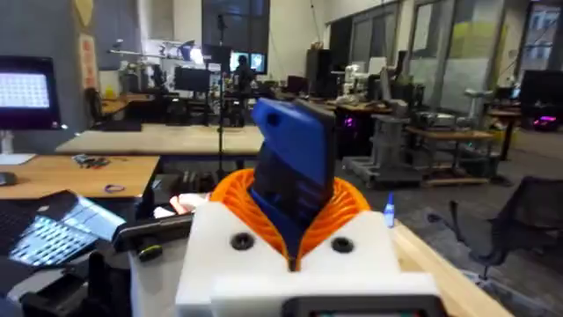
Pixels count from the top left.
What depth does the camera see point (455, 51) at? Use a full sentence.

Relative to the camera, point (455, 51) sits at a depth of 5107 millimetres.

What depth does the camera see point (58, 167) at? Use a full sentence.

Relative to the camera, point (58, 167) sits at a depth of 1567 millimetres.

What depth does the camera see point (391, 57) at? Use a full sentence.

Relative to the camera, point (391, 57) sits at a depth of 5520 millimetres.

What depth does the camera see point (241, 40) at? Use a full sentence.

Relative to the camera, point (241, 40) sits at a depth of 5875 millimetres.

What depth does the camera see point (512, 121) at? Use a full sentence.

Relative to the camera, point (512, 121) sits at a depth of 4793 millimetres.

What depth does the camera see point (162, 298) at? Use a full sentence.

Relative to the camera, point (162, 298) sits at a depth of 273 millimetres.

